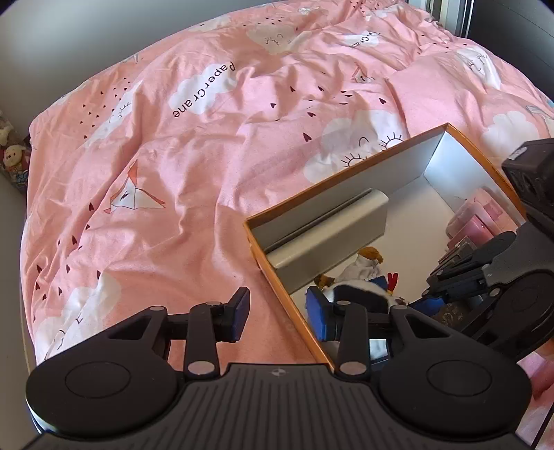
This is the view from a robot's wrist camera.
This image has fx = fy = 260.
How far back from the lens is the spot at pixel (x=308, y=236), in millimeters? The range from the camera to the spot at pixel (x=308, y=236) is 278 mm.
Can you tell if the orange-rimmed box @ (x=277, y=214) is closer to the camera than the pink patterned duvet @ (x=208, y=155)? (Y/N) Y
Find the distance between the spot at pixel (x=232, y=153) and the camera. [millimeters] From where the picture was taken, the spot at pixel (x=232, y=153) is about 380 mm away.
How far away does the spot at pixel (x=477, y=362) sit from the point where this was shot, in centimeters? The distance between the lens and the spot at pixel (x=477, y=362) is 4.9 cm.
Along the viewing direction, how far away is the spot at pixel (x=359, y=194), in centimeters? The depth of the spot at pixel (x=359, y=194) is 29.9 cm.
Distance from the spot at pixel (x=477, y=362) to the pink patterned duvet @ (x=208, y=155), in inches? From the pink patterned duvet @ (x=208, y=155) to the spot at pixel (x=477, y=362) it is 15.9 in.
